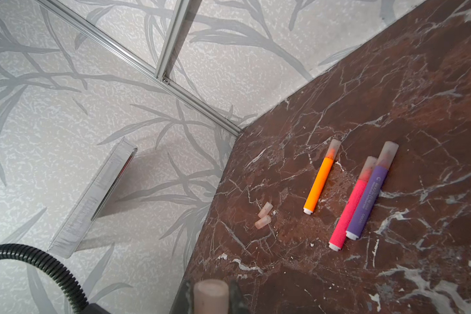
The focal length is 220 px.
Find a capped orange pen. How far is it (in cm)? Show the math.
Pixel: (320, 179)
Edges: (306, 213), (336, 139)
Span in pixels = √((336 − 306)² + (213 − 139)²) = 80 px
Real span ≈ 13.5 cm
Depth = focal length × real span ÷ span in pixels = 220 × 13.5 ÷ 80 = 37.1 cm
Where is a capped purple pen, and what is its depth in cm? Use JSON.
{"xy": [367, 195], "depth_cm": 28.9}
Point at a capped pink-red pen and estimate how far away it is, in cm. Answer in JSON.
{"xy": [349, 205], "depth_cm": 30.5}
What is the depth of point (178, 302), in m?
0.077
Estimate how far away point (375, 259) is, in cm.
25.8
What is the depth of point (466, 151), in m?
0.231
